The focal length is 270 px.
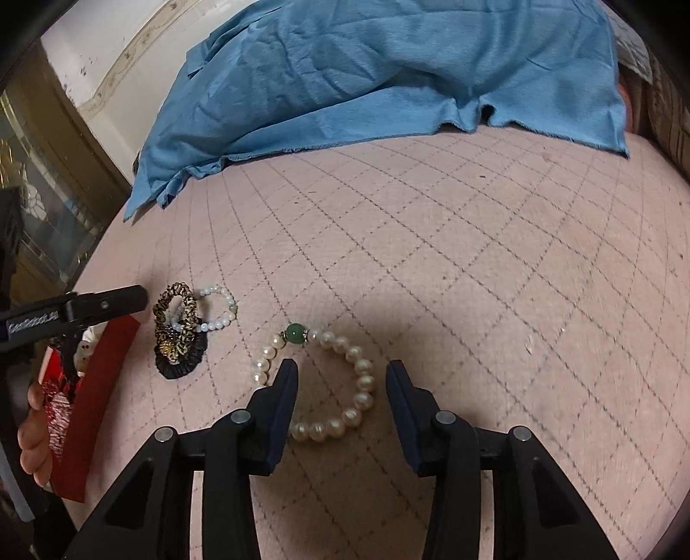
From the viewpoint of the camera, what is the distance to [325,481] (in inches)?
4.08

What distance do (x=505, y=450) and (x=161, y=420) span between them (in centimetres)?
21.0

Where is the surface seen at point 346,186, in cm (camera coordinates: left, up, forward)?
(-0.6, 10.1, 22.7)

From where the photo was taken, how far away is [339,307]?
0.519 feet

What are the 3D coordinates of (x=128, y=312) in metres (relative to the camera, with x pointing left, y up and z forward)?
(0.148, -0.011, 0.140)

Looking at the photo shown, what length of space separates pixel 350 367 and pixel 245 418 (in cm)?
7.3

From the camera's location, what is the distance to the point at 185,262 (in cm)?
25.1

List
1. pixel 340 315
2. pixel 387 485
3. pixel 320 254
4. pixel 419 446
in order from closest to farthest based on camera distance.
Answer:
pixel 419 446 < pixel 387 485 < pixel 340 315 < pixel 320 254

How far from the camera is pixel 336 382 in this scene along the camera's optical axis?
133 millimetres

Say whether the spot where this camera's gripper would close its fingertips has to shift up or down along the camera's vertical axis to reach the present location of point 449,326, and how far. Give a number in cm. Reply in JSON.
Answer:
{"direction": "up", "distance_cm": 2.1}

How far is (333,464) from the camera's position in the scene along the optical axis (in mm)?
108

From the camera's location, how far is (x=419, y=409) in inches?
3.23

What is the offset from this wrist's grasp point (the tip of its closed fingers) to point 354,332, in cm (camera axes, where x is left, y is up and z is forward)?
(-0.7, 1.7, 1.6)

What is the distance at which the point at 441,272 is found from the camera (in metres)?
0.148

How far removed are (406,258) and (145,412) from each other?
0.764ft

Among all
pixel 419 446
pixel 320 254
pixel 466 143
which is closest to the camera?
pixel 419 446

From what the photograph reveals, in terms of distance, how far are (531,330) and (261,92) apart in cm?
43.4

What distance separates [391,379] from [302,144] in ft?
1.110

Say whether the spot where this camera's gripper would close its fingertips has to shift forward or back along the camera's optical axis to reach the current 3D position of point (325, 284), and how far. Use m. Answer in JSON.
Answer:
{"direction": "forward", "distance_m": 0.042}

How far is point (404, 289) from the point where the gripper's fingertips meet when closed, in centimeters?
5.9

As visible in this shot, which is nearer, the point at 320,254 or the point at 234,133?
the point at 320,254

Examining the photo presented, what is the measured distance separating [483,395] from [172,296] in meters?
0.225

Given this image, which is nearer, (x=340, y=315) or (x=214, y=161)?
(x=340, y=315)

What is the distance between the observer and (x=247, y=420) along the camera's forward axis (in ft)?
0.235

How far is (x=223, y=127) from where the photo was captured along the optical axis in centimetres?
35.1

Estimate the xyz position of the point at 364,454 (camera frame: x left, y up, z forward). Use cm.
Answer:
(-1.1, -7.3, 10.7)
